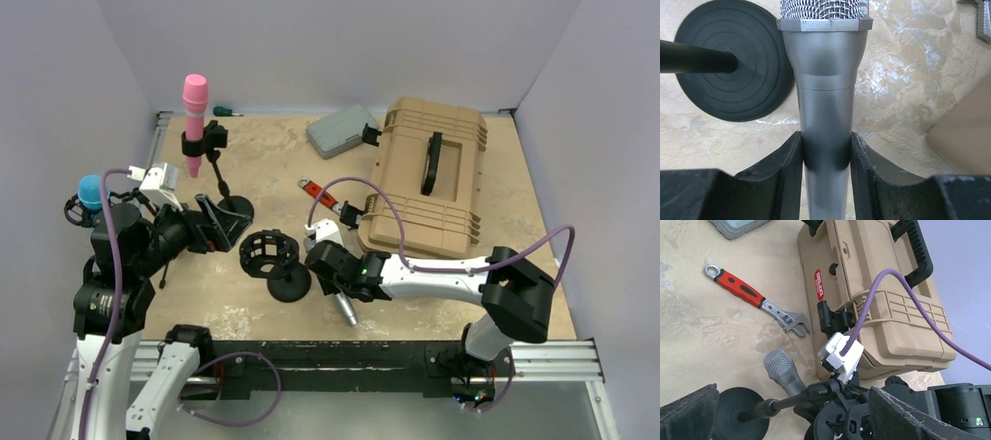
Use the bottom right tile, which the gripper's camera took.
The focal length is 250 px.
State whether the red-handled wrench at (757, 298) appears left or right of the gripper.

Relative to the end effector, the red-handled wrench at (757, 298) falls on the left.

How far should the end effector advance along its axis to be level with the small red label at (819, 284)? I need it in cm.

Projected onto the approach axis, the distance from the fingertips to the small red label at (819, 284) comes to 40cm.

What depth does the camera see the red-handled wrench at (757, 298) at? I need it in cm.

The red-handled wrench at (757, 298) sits 53cm from the camera.

What's the lateral misalignment of the small red label at (819, 284) relative to the jaws? I need it in cm.

Taken left-right from the claw, the small red label at (819, 284) is located 4cm to the right.

